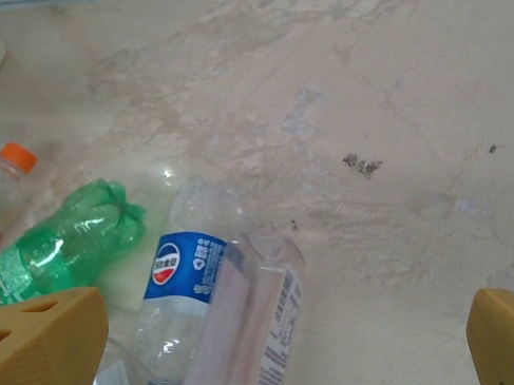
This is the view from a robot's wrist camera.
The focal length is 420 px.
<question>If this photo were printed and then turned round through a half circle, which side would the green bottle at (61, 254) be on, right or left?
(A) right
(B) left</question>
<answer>A</answer>
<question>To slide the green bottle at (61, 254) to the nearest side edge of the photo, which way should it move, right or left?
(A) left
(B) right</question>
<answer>A</answer>
